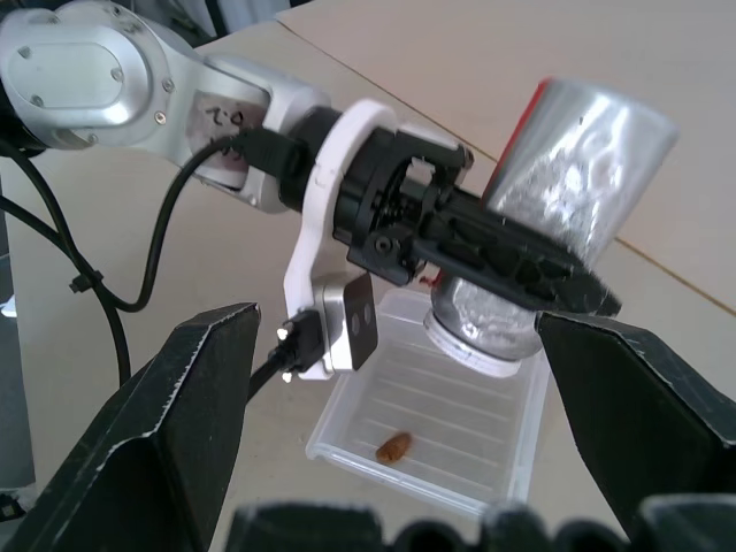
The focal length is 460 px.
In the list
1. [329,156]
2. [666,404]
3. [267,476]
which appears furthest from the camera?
[267,476]

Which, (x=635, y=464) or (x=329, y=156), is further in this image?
(x=329, y=156)

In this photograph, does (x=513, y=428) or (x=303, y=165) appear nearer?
(x=303, y=165)

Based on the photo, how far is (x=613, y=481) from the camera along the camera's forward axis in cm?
7.7

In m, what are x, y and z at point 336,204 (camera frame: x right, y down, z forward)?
(-0.010, -0.026, 0.169)

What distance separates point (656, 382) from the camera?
66 millimetres

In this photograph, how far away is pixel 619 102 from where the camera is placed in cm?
14.3

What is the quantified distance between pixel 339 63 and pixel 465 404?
1.425ft

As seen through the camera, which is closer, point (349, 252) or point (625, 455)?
point (625, 455)

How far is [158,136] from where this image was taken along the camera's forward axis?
0.642 ft

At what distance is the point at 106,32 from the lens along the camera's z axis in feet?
0.570

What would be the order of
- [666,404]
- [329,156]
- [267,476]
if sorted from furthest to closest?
[267,476] > [329,156] > [666,404]

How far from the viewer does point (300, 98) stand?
0.183m

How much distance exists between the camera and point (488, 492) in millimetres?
218

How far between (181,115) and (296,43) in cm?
46.1

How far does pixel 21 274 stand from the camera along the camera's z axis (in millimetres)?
372

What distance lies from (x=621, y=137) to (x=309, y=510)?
14.7cm

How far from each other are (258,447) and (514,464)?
0.442ft

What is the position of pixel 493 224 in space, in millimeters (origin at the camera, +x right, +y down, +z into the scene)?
(44, -17, 154)

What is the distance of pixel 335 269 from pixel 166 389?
12.9 centimetres

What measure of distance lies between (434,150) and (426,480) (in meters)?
0.159

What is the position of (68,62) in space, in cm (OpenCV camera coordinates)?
(-11.5, -8.3, 17.7)

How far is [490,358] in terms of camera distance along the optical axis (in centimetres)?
17.4
